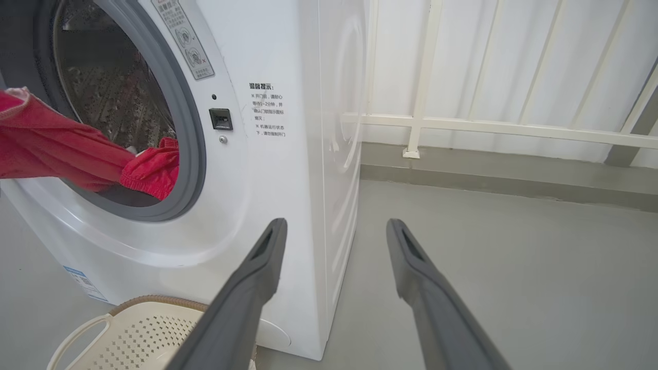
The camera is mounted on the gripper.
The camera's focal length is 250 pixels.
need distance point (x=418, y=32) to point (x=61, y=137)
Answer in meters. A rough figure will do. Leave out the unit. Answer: 1.18
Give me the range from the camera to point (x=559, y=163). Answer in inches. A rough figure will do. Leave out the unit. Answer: 44
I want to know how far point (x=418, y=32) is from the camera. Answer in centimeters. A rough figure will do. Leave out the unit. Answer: 101
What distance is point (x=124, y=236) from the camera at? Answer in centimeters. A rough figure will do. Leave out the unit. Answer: 44
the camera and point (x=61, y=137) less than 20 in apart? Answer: Yes
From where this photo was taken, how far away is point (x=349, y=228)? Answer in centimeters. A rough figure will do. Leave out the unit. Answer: 65
